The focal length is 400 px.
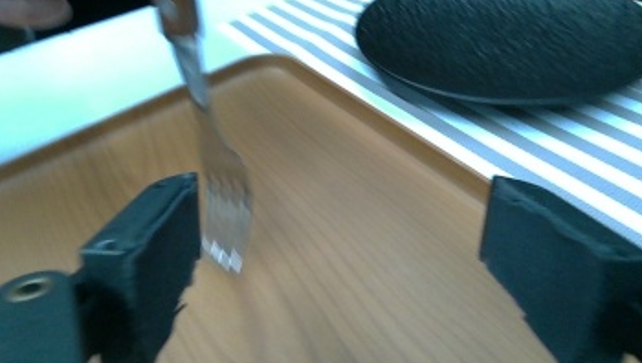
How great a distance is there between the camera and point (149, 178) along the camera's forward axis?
0.243 metres

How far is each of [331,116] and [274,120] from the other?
39 millimetres

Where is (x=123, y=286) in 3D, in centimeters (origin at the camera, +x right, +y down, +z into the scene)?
(-3.3, 1.8, 6.6)

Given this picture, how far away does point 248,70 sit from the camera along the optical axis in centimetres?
31.7

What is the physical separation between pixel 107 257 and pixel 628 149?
27.2cm

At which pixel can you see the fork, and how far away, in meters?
[213, 175], 0.240 meters

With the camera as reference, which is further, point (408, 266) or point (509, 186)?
point (408, 266)

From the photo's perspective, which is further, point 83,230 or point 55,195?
point 55,195

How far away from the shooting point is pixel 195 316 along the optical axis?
7.08 inches

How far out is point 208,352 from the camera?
0.168m

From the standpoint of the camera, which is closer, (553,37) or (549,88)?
(549,88)

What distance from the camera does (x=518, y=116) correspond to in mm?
262

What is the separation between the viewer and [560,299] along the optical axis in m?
0.075

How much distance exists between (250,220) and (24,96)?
0.269m

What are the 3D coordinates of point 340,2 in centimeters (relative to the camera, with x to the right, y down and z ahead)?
(1.9, -18.3, 40.2)

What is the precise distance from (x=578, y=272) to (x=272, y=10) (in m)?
0.400

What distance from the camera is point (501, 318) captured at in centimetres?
16.9

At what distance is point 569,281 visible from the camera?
0.072 meters
